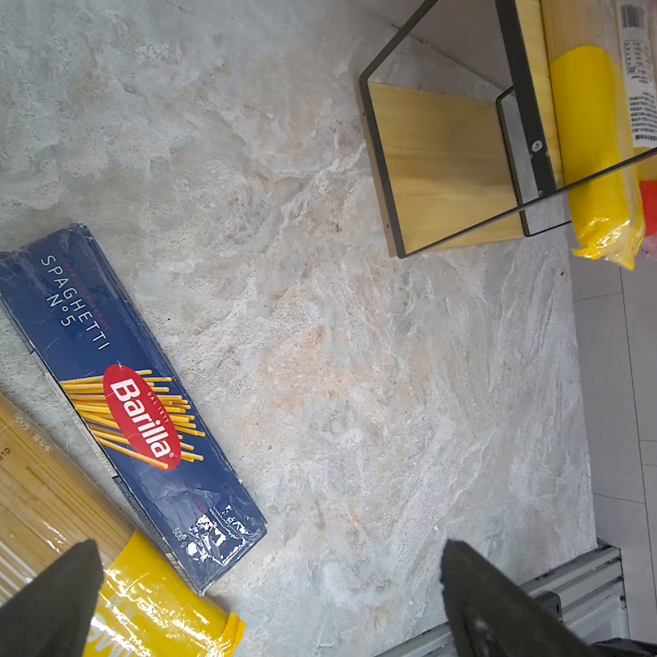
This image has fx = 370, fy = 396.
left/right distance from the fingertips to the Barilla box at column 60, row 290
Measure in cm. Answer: left: 14.9 cm
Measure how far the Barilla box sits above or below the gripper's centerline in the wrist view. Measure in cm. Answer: up: 0.3 cm
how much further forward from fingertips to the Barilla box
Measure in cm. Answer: 18.1 cm
